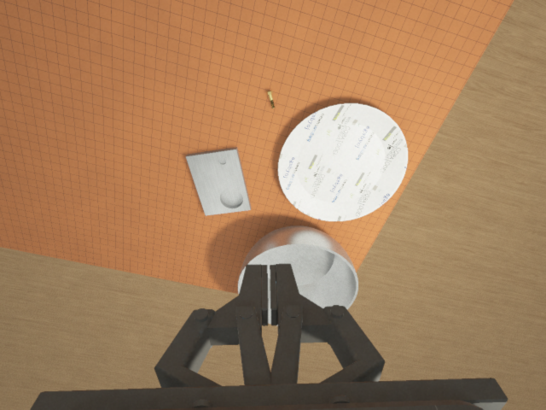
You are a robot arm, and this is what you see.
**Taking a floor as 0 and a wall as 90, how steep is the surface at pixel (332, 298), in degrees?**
77

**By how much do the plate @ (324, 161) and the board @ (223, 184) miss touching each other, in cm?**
5.8

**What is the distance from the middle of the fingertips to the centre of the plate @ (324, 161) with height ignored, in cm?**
14.8

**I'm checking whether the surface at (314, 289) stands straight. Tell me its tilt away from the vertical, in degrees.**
31

